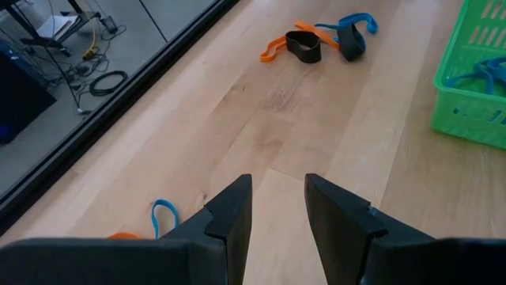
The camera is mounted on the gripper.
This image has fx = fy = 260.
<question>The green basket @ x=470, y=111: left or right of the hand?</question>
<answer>I'm going with right.</answer>
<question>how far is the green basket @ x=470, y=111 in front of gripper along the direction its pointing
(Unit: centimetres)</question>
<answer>Roughly 8.1 centimetres ahead of the tips.</answer>
